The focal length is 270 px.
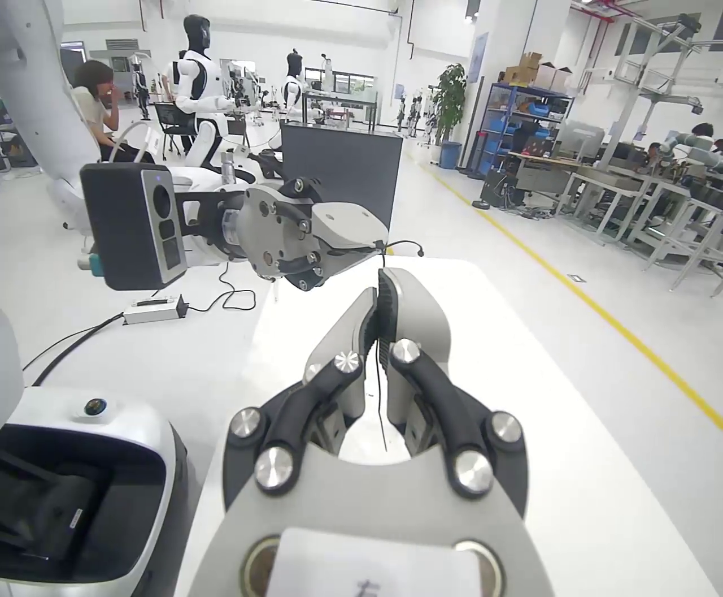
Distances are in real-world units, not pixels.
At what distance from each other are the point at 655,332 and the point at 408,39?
6670mm

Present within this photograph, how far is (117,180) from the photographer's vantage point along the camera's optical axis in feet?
0.415

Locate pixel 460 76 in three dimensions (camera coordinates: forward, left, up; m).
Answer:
(5.053, -1.745, 4.075)

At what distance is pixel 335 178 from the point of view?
5.823 feet

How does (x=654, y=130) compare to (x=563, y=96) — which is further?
(x=563, y=96)

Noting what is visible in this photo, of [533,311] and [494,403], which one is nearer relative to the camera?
[494,403]

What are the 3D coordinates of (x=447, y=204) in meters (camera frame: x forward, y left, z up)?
(3.715, -1.079, 1.144)

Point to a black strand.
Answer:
(379, 406)

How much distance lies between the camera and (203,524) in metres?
0.268

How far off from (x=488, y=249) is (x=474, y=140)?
3.448 metres

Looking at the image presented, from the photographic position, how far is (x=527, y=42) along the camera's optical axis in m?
4.162

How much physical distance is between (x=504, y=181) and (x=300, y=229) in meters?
4.233

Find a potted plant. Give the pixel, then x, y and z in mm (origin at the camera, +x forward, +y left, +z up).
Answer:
(448, 95), at (5168, -1543, 3756)

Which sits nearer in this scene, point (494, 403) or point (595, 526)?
point (595, 526)

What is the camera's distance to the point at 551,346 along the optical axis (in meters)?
1.621

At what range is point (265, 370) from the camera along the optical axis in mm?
447

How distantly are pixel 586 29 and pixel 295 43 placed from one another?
18.915ft

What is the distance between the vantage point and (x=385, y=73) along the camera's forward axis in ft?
18.717

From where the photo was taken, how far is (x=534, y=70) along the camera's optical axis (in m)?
3.935
